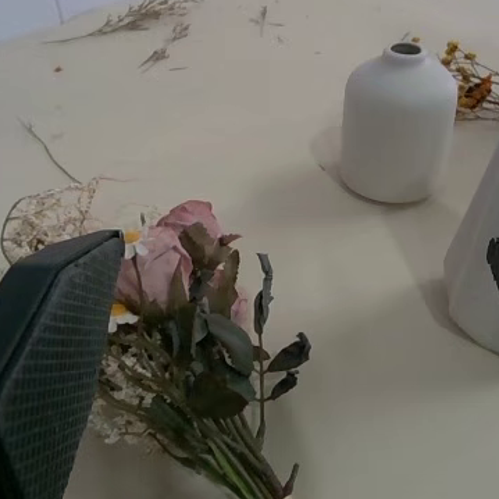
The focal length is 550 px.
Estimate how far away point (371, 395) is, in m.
0.247
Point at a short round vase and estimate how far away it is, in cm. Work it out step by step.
Position in the image: (401, 96)
Opposite edges: (390, 202), (406, 43)
Size in pixels = √((406 − 390)² + (202 − 43)²) = 160 px
Real size ≈ 10.2 cm
Distance from the camera = focal length × real size ÷ size in pixels = 550 × 10.2 ÷ 160 = 35.1 cm
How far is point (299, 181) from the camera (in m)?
0.392
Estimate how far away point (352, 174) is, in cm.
37.2
